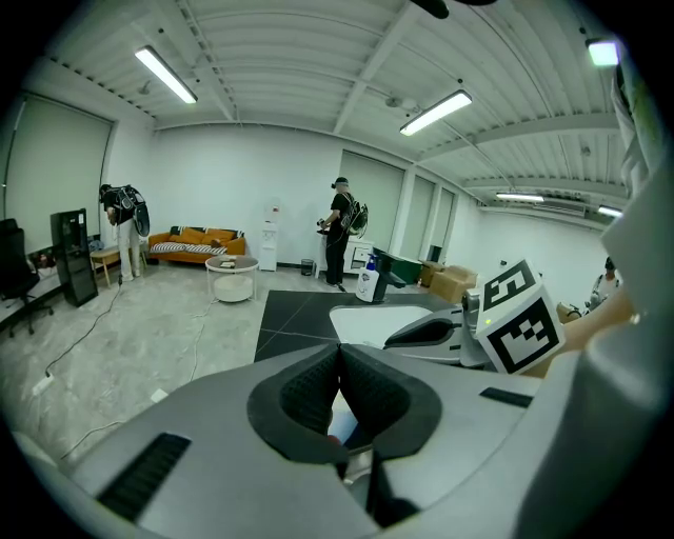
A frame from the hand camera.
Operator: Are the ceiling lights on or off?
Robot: Switched on
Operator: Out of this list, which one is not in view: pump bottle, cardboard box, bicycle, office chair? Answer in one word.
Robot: Bicycle
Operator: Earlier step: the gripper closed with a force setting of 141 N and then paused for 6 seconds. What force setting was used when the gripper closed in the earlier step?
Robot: The gripper closed with a force setting of 141 N.
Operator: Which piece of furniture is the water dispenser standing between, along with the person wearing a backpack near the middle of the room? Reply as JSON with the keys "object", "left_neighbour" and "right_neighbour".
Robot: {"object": "water dispenser", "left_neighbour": "orange sofa", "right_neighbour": "person wearing a backpack"}
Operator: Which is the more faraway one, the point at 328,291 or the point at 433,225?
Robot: the point at 433,225
